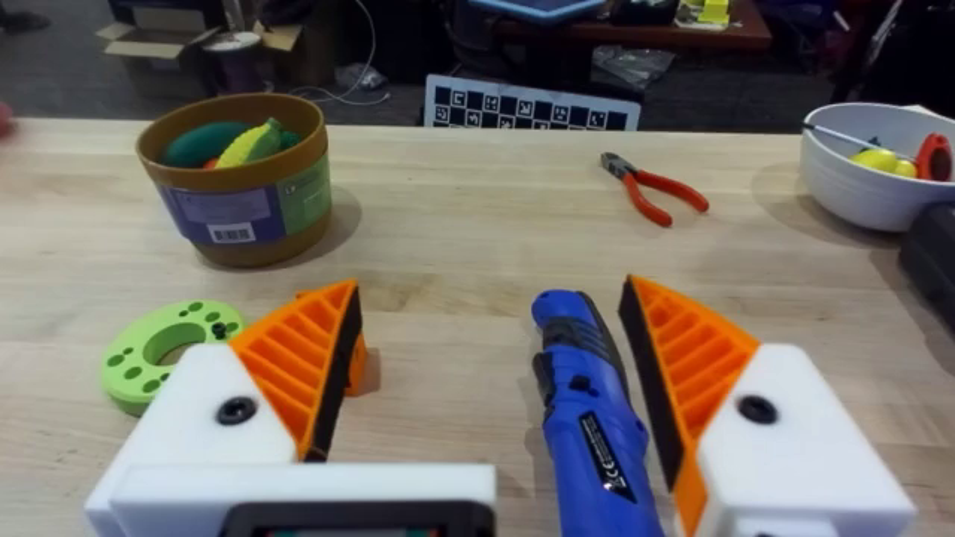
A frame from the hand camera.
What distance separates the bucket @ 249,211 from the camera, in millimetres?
about 404 millimetres

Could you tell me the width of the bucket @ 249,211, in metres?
about 0.12 metres

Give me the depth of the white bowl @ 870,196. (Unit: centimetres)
about 44 centimetres

